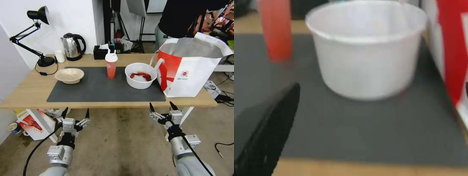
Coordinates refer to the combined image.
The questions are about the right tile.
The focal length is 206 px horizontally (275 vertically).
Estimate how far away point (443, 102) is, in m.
0.355
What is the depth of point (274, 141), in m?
0.093
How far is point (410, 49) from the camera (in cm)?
34.7
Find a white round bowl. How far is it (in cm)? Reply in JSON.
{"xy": [367, 48], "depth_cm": 31.0}
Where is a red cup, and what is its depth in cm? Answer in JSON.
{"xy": [272, 5], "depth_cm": 44.1}
